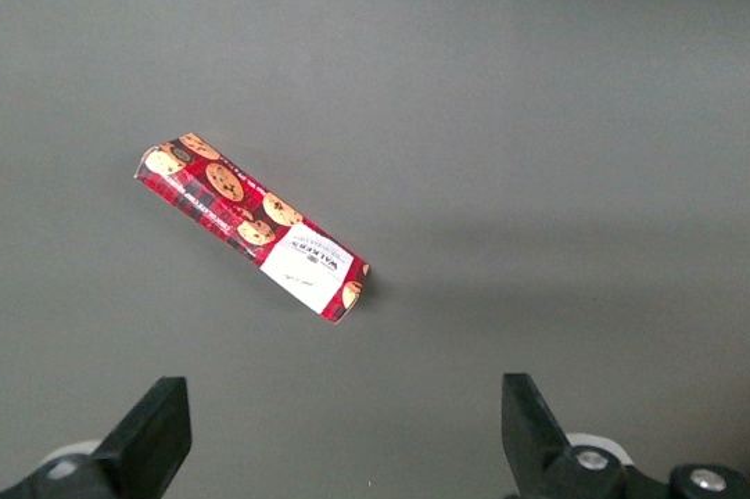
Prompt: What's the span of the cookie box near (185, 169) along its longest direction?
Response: 0.237 m

